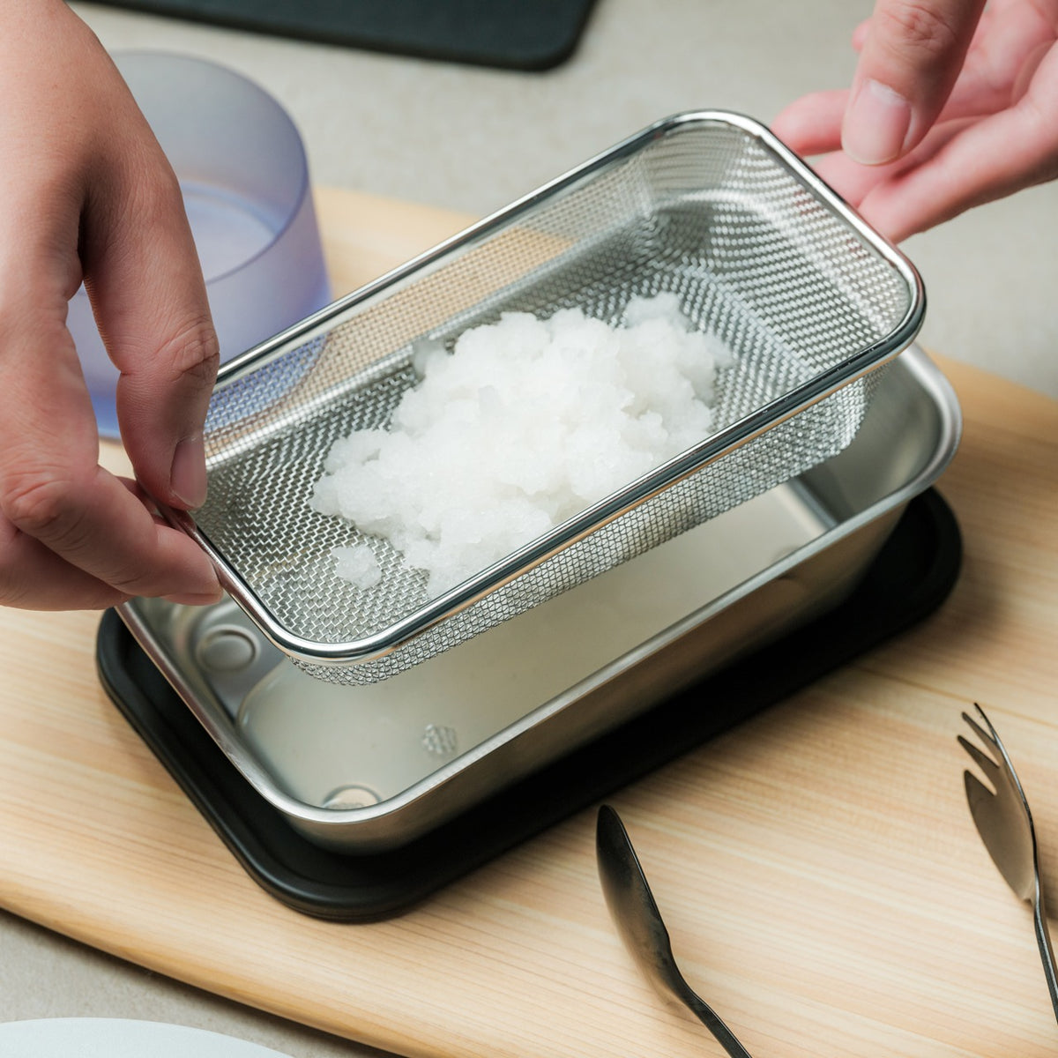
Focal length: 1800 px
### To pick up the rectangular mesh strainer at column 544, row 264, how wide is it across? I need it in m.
The real-world width of the rectangular mesh strainer at column 544, row 264 is close to 0.080m.

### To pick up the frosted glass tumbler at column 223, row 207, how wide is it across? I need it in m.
The real-world width of the frosted glass tumbler at column 223, row 207 is close to 0.069m.

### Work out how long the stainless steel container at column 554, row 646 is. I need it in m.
Physically, the stainless steel container at column 554, row 646 is about 0.168m in length.

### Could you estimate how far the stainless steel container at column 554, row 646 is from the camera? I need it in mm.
The stainless steel container at column 554, row 646 is at a depth of 393mm.

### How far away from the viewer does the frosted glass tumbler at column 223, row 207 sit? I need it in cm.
Looking through the camera, the frosted glass tumbler at column 223, row 207 is about 45.1cm away.

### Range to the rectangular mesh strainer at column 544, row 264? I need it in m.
The rectangular mesh strainer at column 544, row 264 lies at roughly 0.420m from the camera.

